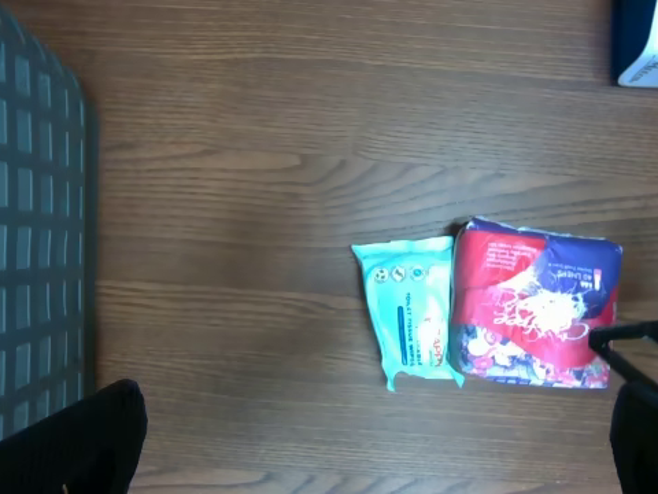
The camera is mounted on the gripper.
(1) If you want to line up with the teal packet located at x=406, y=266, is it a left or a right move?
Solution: right
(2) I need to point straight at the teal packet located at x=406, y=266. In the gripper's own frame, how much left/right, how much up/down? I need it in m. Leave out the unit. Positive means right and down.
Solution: (0.03, 0.11)
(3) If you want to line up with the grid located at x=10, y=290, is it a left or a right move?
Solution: left
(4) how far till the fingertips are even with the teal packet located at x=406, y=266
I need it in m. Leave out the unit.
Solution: 0.26
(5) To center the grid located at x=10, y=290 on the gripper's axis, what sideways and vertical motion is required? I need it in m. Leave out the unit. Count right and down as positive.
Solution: (-0.21, 0.06)
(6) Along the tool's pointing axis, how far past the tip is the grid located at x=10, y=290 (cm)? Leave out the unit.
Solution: 15
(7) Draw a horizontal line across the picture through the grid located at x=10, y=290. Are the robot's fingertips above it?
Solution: no
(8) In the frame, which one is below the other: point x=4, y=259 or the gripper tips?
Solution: the gripper tips
